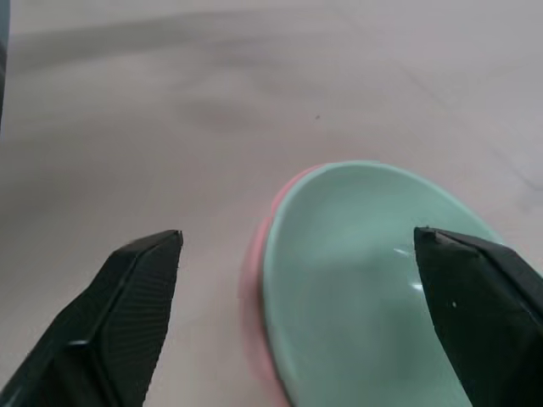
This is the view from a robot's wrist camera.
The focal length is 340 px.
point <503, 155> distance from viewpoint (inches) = 11.8
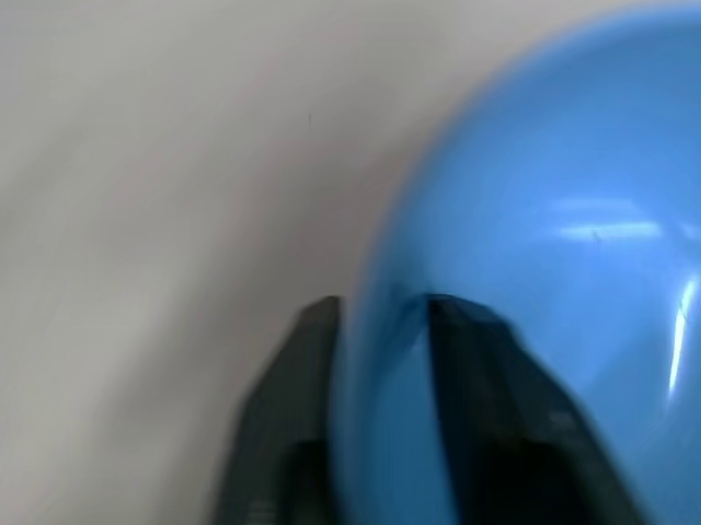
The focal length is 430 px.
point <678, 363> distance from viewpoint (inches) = 4.7
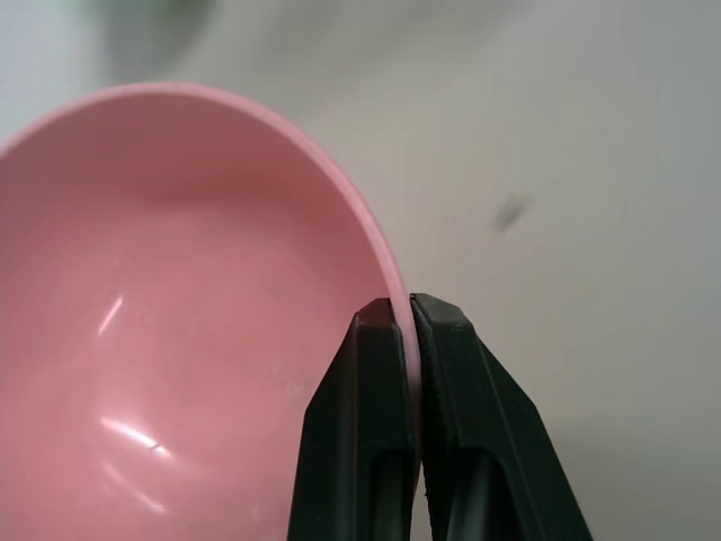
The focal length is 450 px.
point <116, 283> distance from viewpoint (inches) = 5.7
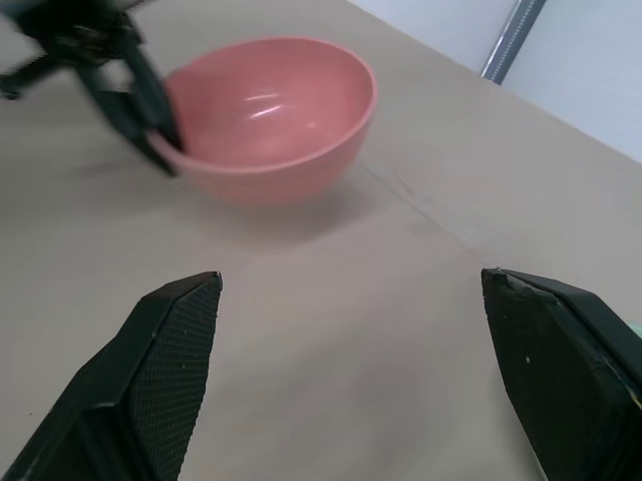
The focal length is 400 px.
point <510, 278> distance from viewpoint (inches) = 3.5
